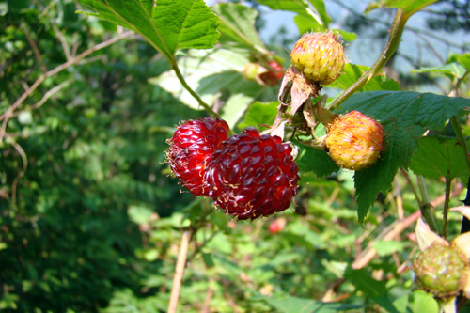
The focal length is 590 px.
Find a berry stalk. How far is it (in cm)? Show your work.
Pixel: (380, 60)
Opposite edges: (332, 110), (410, 14)
Span in pixels = √((410 − 332)² + (110 − 14)²) = 124 px
Real span ≈ 2.1 cm
Distance from the camera = focal length × real span / span in pixels = 590 × 2.1 / 124 = 10.0 cm
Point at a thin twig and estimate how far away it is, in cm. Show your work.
Pixel: (395, 232)
Opposite edges: (352, 265), (461, 186)
Span in pixels = √((461 − 352)² + (265 − 186)²) = 135 px
Real span ≈ 4.7 cm
Distance from the camera = focal length × real span / span in pixels = 590 × 4.7 / 135 = 20.5 cm
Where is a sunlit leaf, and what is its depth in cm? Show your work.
Pixel: (369, 86)
Opposite edges: (339, 76), (399, 85)
Span in pixels = √((399 − 339)² + (85 − 76)²) = 61 px
Real span ≈ 1.3 cm
Distance from the camera = focal length × real span / span in pixels = 590 × 1.3 / 61 = 12.6 cm
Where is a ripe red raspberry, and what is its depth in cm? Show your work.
Pixel: (252, 175)
Opposite edges: (208, 184), (296, 165)
Span in pixels = √((296 − 208)² + (184 − 165)²) = 90 px
Real span ≈ 1.5 cm
Distance from the camera = focal length × real span / span in pixels = 590 × 1.5 / 90 = 9.8 cm
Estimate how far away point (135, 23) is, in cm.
11.3
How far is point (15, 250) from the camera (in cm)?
25.0
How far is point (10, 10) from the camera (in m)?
0.210
